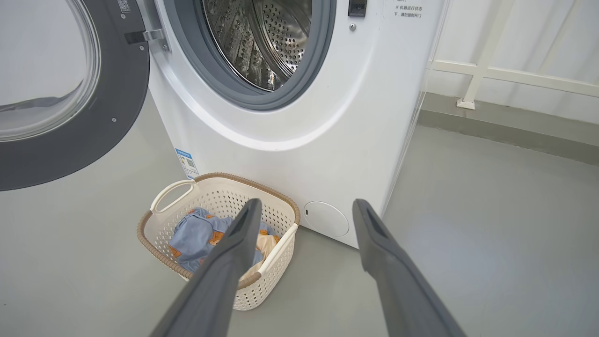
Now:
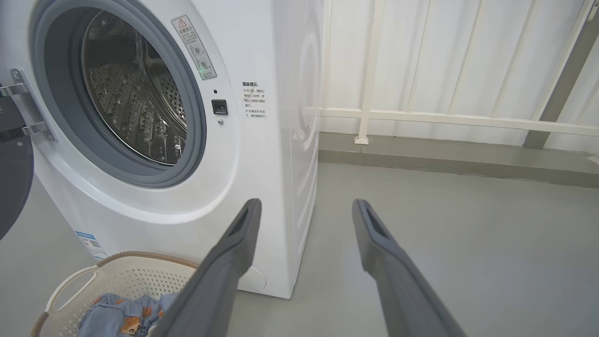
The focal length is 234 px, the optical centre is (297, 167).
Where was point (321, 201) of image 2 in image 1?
[409, 164]
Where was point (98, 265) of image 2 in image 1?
[195, 179]
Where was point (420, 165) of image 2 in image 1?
[537, 145]
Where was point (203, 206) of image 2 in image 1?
[303, 135]
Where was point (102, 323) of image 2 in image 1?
[196, 230]
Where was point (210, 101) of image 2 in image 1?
[347, 1]
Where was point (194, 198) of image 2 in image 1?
[296, 125]
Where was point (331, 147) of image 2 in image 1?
[428, 107]
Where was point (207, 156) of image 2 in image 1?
[322, 74]
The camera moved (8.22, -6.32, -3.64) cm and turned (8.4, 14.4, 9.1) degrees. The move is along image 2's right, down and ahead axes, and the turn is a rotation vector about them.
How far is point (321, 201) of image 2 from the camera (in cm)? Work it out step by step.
In image 1: (409, 164)
Lens distortion: small
Corrected for the turn = (409, 164) rotated by (-8.4, -14.4, -9.1) degrees = (345, 185)
Shift in x = 345 - 321 = 24 px
Pixels from centre = 345 - 297 = 48 px
Depth = (focal length * move right - pixels from centre * move ahead) / shift = (234 * 8.22 - 48 * (-3.64)) / 24 = (1923.48 - (-174.72)) / 24 = 2098.2 / 24 = 87.4 cm
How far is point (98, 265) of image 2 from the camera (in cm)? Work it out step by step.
In image 1: (195, 179)
Lens distortion: too large to triangulate
Estimated depth ~ 47.4 cm
